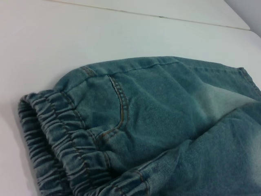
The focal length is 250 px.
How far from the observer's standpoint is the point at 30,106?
0.232 m

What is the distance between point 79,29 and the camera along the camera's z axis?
359 mm

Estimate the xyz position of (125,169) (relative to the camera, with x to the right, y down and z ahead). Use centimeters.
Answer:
(-0.3, 6.6, 23.6)

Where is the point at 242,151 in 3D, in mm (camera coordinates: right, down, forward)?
(153, 71, 336)

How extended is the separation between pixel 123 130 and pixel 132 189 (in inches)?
2.82

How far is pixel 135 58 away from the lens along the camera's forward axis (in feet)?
1.211

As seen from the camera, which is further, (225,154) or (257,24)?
(257,24)

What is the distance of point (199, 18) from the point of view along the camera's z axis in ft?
2.118

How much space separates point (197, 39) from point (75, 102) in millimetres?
385

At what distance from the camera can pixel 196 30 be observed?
0.584 m

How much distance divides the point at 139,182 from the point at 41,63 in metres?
0.169

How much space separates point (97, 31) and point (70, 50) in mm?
77

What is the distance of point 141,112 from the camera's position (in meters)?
0.304

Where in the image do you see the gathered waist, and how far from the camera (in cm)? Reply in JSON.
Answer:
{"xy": [53, 138], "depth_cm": 21.6}

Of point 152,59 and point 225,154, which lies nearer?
point 225,154

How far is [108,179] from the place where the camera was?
21.9cm

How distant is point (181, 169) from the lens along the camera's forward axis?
262 millimetres

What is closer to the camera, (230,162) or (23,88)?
(23,88)
